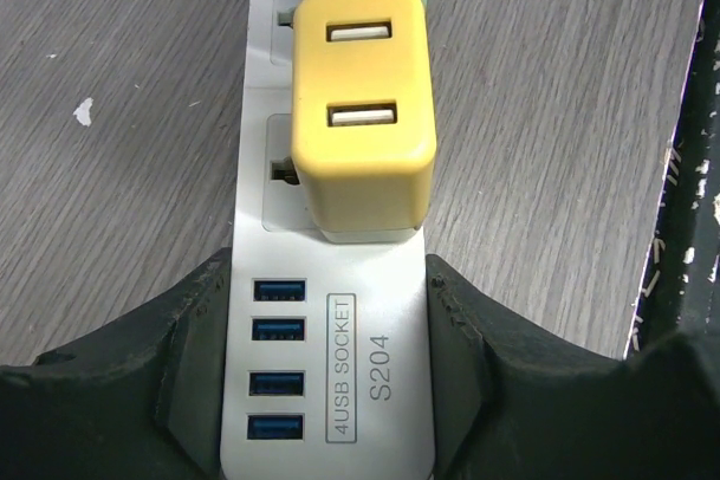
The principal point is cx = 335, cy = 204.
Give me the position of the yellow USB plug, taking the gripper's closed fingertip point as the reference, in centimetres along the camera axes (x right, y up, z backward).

(0.7, 3.3, 5.8)

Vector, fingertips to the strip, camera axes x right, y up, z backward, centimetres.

(0.2, -2.5, 3.3)

